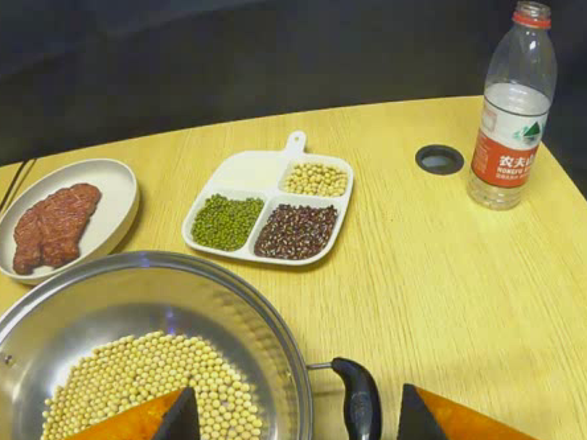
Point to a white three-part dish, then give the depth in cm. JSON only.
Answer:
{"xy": [270, 213], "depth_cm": 41.8}

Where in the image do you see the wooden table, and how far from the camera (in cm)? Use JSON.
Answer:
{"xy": [508, 317], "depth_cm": 30.5}

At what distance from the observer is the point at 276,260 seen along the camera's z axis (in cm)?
36.5

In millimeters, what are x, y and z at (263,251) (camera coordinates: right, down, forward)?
(-27, 33, 381)

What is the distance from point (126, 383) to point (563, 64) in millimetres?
698

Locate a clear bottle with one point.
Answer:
(512, 105)

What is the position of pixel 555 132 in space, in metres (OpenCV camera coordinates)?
(0.416, -0.158, 0.567)

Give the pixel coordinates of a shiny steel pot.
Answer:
[140, 397]

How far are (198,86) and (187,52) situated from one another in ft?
0.198

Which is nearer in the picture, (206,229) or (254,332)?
(254,332)

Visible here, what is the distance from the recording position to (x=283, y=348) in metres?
0.250

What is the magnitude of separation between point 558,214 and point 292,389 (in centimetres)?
32.8

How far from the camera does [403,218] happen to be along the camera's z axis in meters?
0.402

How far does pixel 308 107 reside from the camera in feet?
1.925

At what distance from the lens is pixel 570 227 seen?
35.8 cm

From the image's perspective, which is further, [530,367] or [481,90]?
[481,90]

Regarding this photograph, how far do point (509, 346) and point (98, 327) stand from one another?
340mm

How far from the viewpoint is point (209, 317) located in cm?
31.6

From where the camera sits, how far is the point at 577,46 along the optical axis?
464 mm

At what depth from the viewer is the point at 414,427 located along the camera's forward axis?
12.4 cm

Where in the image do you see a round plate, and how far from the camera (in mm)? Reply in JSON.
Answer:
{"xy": [68, 220], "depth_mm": 451}

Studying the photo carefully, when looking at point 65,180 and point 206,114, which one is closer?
point 65,180
